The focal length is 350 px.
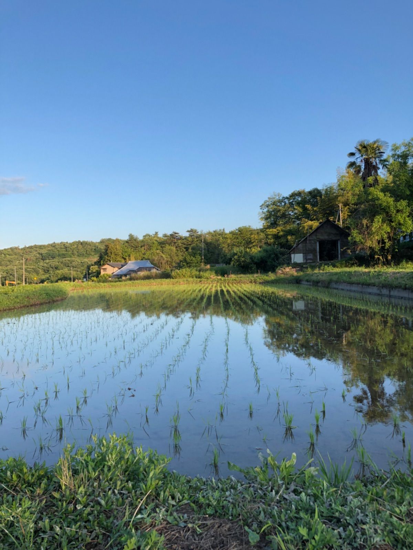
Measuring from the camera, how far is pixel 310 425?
3.39 m

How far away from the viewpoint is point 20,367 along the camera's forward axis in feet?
20.3

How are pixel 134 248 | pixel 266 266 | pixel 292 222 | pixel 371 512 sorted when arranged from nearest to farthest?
pixel 371 512
pixel 266 266
pixel 292 222
pixel 134 248

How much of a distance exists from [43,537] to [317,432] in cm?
231

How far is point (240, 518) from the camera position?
195 centimetres

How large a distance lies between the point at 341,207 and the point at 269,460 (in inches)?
1321

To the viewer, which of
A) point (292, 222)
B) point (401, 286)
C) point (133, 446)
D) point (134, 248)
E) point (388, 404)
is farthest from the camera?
point (134, 248)

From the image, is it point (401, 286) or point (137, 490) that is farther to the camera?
point (401, 286)

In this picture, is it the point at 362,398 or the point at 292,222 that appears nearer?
the point at 362,398

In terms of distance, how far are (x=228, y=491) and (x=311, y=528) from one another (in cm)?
58

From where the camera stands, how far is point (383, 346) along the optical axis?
629 centimetres

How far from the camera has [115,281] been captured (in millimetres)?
42812

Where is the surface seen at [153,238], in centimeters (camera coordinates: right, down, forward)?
(-1135, -780, 7612)

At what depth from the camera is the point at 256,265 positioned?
35.6 meters

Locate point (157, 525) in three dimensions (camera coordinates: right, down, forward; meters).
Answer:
(-0.27, 1.37, 1.93)

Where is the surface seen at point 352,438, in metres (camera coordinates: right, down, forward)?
(1.26, 1.41, 3.05)

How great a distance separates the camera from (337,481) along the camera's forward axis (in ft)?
7.50

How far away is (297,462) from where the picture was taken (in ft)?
8.84

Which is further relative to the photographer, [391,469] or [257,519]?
[391,469]

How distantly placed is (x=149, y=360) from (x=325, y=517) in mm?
4724

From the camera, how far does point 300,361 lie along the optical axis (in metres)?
5.72

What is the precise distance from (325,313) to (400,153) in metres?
14.8

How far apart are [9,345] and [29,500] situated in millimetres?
6897
